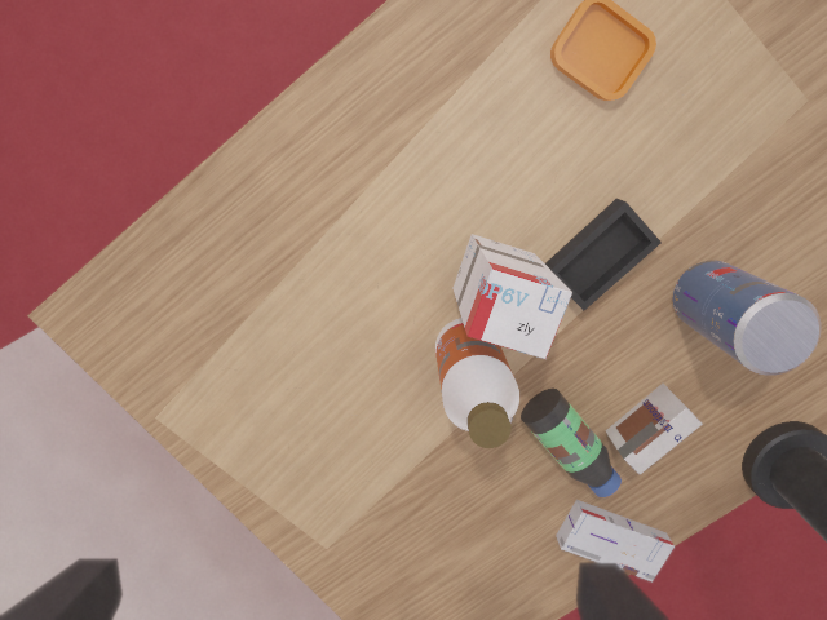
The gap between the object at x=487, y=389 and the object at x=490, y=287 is 21 mm.
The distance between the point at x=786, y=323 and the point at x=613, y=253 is 152 mm.
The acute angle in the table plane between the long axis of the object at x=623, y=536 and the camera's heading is 64°.
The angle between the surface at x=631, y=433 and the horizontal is 90°.
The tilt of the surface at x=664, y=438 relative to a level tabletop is 1°.
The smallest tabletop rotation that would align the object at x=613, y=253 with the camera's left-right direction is 44°.
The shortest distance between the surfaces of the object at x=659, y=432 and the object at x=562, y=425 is 8 mm.
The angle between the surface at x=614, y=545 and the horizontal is 0°.
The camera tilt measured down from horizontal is 73°.
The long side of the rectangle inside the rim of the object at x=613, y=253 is 77 mm.
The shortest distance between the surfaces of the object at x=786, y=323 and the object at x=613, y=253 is 46 mm.
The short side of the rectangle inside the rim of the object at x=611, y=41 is 51 mm.
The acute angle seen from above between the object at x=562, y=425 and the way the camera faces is 36°.
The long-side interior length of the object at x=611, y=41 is 61 mm.
